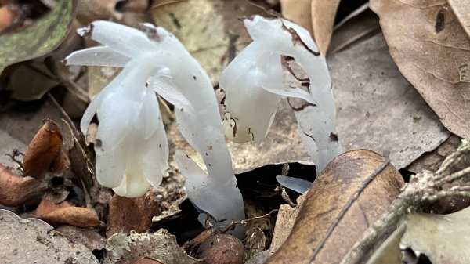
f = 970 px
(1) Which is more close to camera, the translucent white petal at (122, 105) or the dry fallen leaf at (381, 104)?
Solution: translucent white petal
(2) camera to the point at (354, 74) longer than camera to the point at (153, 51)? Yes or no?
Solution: yes
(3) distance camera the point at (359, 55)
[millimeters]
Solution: 202
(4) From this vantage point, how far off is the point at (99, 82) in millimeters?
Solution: 211
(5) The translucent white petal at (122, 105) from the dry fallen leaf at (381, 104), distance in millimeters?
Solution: 63
